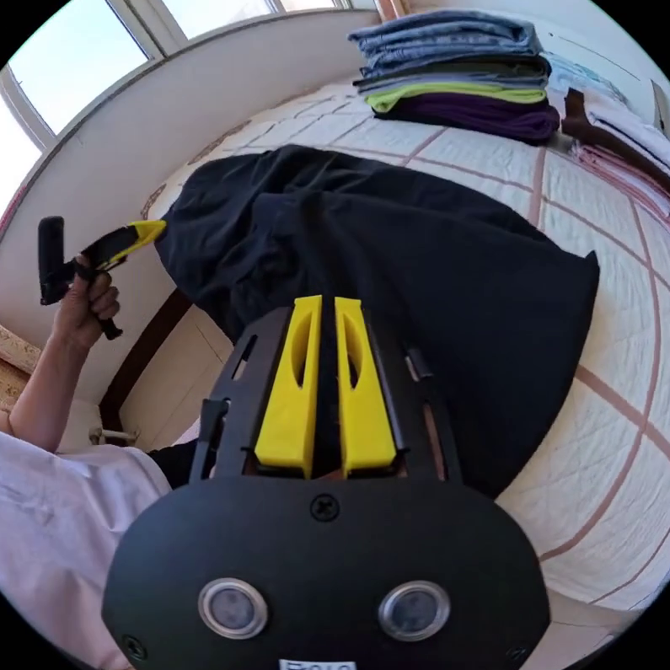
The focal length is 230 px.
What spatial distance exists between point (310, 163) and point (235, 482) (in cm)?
35.9

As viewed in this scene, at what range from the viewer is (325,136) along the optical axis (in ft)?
1.374

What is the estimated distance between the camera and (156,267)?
1052mm

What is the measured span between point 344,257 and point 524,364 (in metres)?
0.169

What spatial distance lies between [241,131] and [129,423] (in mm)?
1778

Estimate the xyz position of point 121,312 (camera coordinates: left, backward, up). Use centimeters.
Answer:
(120.7, -100.5, 12.6)

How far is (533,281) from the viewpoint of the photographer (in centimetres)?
14.2

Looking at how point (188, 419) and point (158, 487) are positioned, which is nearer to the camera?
point (158, 487)

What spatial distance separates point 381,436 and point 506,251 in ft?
0.603

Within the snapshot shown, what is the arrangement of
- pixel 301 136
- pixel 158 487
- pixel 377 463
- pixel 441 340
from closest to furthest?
1. pixel 377 463
2. pixel 441 340
3. pixel 158 487
4. pixel 301 136

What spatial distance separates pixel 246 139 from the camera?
0.598 m

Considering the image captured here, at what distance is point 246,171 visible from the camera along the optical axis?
0.996 feet

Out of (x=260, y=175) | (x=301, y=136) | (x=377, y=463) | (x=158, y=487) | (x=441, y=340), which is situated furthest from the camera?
(x=301, y=136)

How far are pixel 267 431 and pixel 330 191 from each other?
0.881 feet

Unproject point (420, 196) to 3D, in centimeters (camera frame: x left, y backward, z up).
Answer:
(-8.9, -21.2, 14.2)

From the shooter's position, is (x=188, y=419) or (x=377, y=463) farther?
(x=188, y=419)

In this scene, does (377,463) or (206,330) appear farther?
(206,330)

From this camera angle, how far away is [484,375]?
0.144m

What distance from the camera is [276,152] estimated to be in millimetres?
290

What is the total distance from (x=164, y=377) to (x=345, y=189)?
1459mm

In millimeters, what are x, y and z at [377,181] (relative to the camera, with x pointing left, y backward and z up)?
(-50, -232, 173)

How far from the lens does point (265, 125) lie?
62.0cm

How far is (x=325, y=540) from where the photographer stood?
3.9 cm
